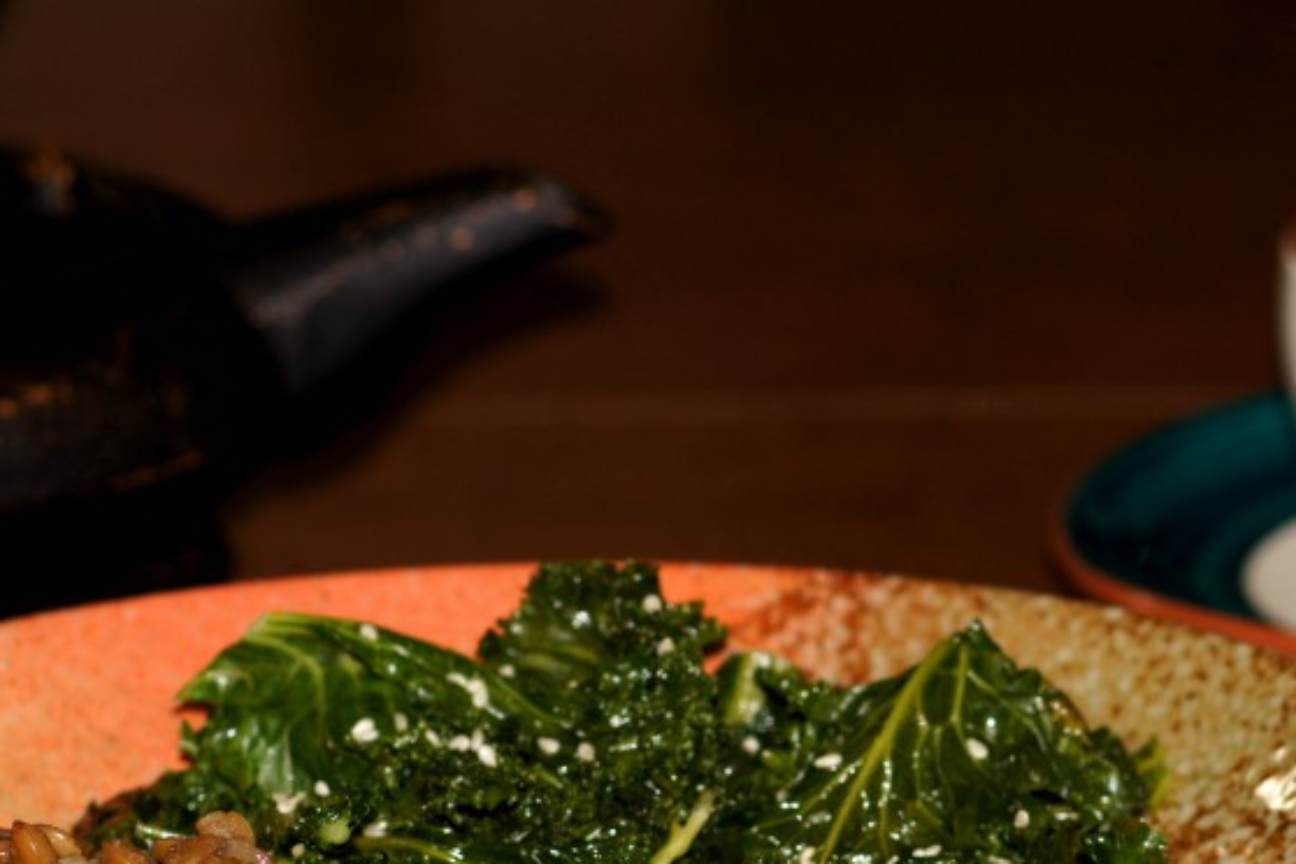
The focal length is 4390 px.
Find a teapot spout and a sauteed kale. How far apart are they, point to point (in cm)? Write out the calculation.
Teapot spout: at (389, 261), depth ~ 65.7 cm
Sauteed kale: at (693, 802), depth ~ 52.5 cm
Difference across the image ~ 9.7 cm
Depth difference = 65.7 - 52.5 = 13.2 cm
Straight-line distance = sqrt(difference across the image**2 + depth difference**2) = sqrt(9.7**2 + 13.2**2) = 16.4 cm
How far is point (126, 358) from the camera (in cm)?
60.7
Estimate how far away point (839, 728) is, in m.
0.538
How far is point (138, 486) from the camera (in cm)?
60.8
